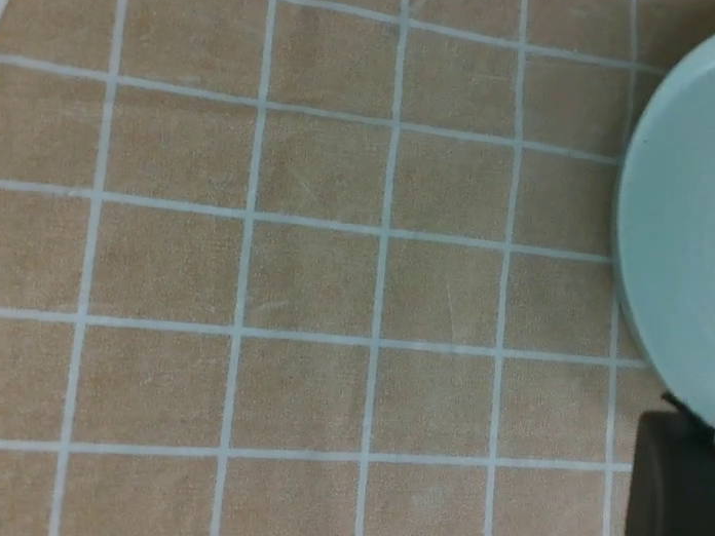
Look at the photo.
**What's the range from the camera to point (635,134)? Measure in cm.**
34.8 centimetres

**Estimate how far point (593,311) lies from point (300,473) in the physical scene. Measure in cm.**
12.9 centimetres

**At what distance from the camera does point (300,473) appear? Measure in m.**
0.317 metres

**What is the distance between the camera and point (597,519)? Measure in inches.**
13.7 inches

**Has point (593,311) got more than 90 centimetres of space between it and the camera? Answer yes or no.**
no

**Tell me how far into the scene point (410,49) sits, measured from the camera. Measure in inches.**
13.5 inches

